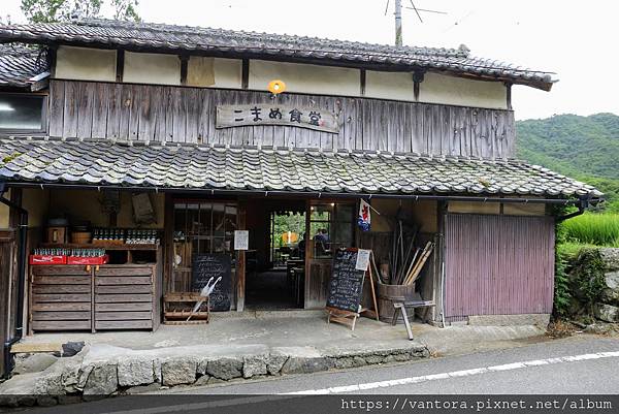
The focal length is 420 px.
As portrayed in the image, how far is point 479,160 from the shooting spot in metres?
9.09

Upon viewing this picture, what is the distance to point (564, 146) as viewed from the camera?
27375mm

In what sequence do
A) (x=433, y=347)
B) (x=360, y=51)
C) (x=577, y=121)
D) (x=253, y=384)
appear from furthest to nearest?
(x=577, y=121)
(x=360, y=51)
(x=433, y=347)
(x=253, y=384)

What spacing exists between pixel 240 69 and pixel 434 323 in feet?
20.7

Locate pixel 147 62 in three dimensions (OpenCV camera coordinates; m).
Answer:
(-3.19, -2.84, 8.20)

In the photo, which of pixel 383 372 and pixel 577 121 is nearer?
pixel 383 372

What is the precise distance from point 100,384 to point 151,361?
26.4 inches

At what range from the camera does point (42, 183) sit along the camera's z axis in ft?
19.6

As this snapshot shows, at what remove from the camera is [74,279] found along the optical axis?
7.05 m

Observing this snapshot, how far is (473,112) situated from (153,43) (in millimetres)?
6721

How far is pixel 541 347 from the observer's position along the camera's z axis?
695cm

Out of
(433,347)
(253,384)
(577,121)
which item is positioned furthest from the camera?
(577,121)

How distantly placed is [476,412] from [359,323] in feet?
11.4

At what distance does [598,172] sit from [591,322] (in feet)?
60.7

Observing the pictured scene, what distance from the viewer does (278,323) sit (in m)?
7.95

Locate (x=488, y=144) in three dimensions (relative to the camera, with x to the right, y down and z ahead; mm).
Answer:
(3976, -1398, 9266)

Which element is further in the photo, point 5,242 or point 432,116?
point 432,116

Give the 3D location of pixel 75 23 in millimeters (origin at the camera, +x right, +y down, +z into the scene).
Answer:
(-6057, -4760, 10812)

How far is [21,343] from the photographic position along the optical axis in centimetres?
646

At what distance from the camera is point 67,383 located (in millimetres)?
5422

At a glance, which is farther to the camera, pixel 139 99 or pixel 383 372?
pixel 139 99

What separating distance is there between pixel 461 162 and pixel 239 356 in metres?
5.94

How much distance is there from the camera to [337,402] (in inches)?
197
